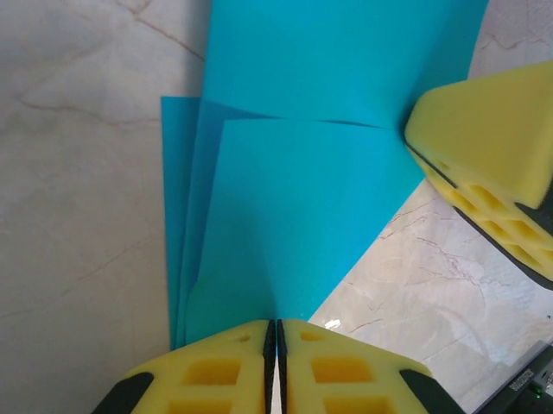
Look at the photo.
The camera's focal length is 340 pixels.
> How far is the paper at (320,172) from me, looking through this camera? Report lengths in mm.
Somewhere near 86 mm.
> I want to know how far the spot at pixel (175,351) is from the camera. Report lengths in mm.
Estimated at 70 mm.
> Tell me the distance from the viewpoint to the spot at pixel (422,169). Report lengths in mm.
It's roughly 109 mm from the lens.
> how much farther is the spot at pixel (489,373) compared to the spot at pixel (364,219)
Report lengths in mm.
by 150 mm
> 30 mm: is the spot at pixel (121,369) farther than that from the camera?
yes
> I wonder if the spot at pixel (160,116) is further away from the camera than the spot at pixel (308,159).
no
> How far apart are the paper at (320,172) and the spot at pixel (160,116) in real space, point to point? Report lengths in mm.
It's about 42 mm.
